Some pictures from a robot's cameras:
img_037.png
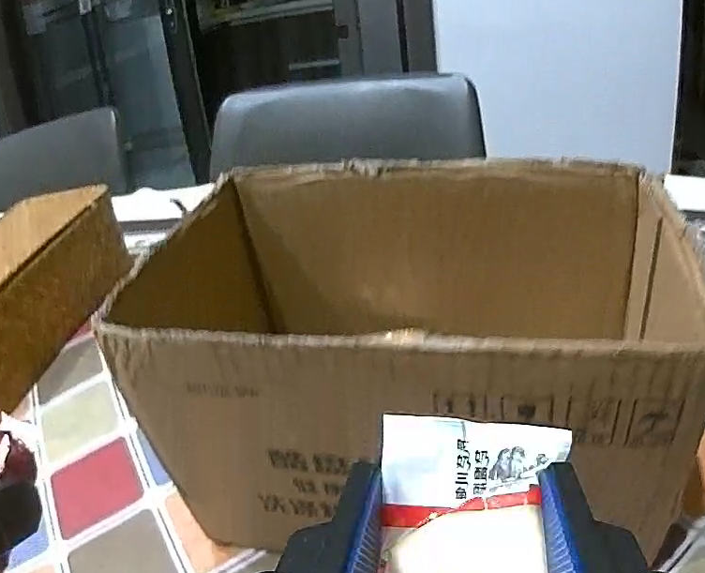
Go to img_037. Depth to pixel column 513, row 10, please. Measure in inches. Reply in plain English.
Close to 46.9 inches.

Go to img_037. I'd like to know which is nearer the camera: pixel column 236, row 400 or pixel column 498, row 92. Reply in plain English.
Pixel column 236, row 400 is nearer.

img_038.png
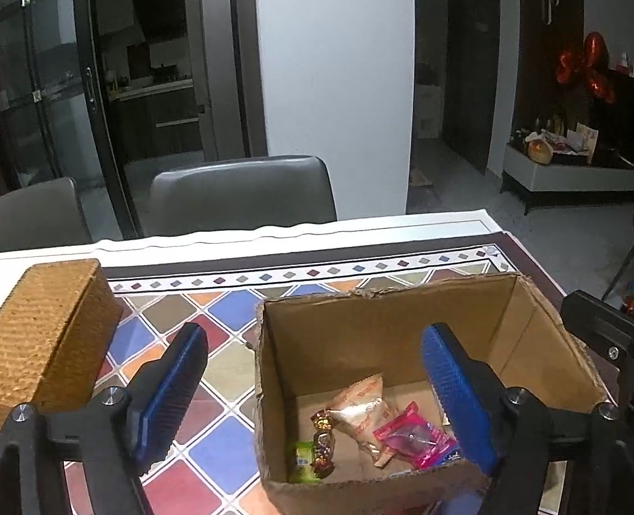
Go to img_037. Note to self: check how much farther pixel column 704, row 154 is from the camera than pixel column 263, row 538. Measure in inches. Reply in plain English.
Roughly 85.5 inches.

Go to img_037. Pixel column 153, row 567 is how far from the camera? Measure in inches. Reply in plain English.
Estimated at 11.1 inches.

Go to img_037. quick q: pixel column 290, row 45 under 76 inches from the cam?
Nope.

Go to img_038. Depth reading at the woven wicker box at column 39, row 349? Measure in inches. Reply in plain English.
I'd estimate 10.9 inches.

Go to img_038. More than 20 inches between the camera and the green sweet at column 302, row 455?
Nope.

